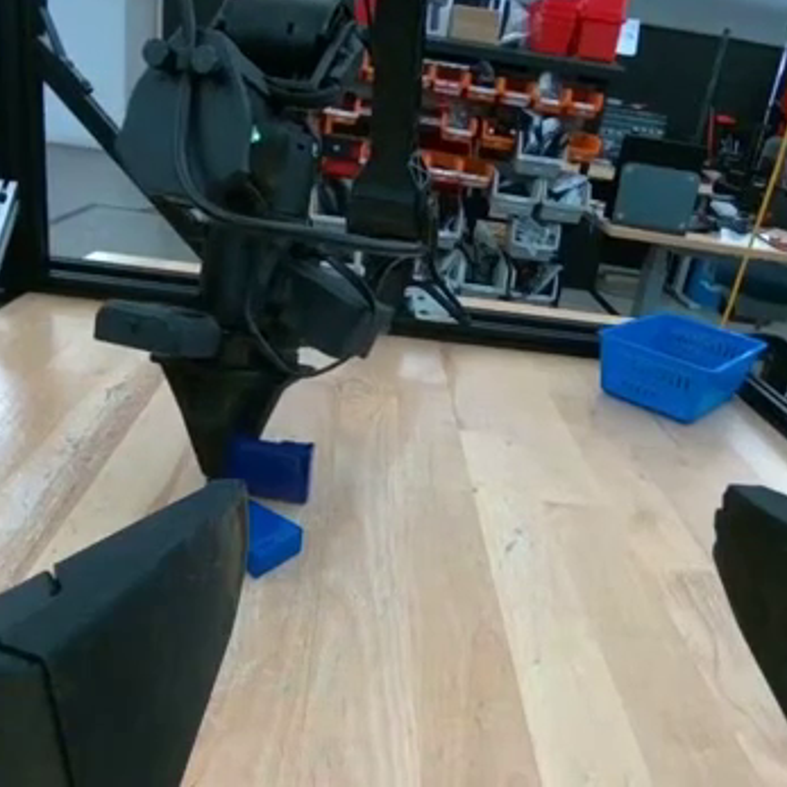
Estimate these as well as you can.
Question: Determine the lateral and vertical displacement of the end effector required to align it with the small block at [275, 536] in the gripper's own frame. Roughly is fine.
Answer: left 80 millimetres / down 154 millimetres

Question: how far do I still have to push forward to be even with the small block at [275, 536]
Roughly is fine.
Answer: 236 millimetres

